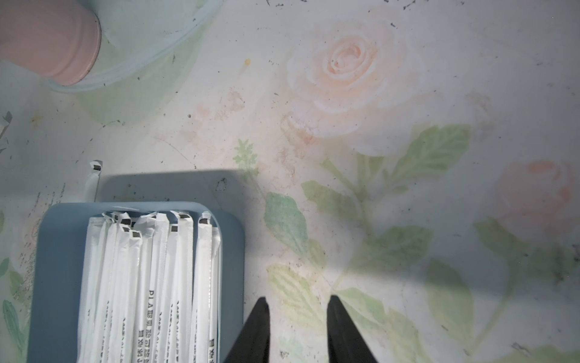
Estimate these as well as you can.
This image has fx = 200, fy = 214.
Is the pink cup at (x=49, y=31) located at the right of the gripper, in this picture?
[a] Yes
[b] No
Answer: [b]
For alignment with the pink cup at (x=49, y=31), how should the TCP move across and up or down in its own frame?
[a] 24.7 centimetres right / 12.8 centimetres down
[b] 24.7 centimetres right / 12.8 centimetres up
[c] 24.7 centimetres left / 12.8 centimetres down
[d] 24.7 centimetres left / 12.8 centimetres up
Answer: [d]
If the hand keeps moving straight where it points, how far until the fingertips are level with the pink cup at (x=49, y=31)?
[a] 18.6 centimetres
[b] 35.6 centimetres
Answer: [a]
